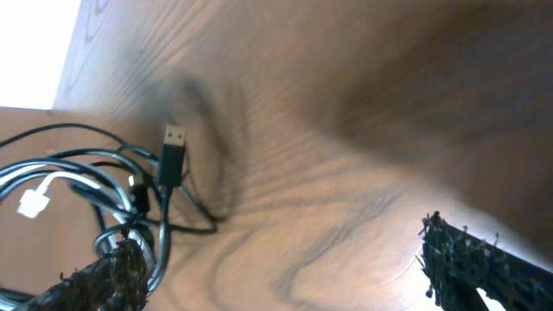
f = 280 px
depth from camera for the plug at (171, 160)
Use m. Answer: 0.174 metres.
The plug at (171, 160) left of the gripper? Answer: Yes.
